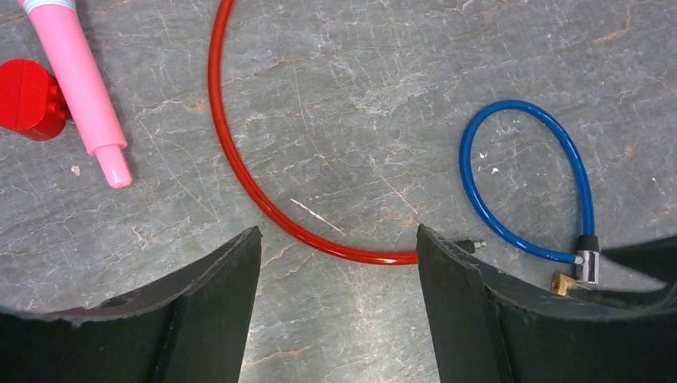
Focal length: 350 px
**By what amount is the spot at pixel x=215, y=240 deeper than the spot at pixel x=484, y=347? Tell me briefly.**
25.9 cm farther.

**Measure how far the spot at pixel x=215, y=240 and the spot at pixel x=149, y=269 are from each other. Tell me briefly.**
Estimated: 6.3 cm.

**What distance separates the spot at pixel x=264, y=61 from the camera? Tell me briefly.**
Estimated at 37.7 cm.

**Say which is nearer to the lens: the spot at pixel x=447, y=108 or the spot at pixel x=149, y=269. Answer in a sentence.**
The spot at pixel x=149, y=269 is closer.

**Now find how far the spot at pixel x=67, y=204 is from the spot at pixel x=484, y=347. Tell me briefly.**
approx 36.8 cm

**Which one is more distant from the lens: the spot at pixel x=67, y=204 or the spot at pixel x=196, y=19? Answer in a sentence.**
My answer is the spot at pixel x=196, y=19.

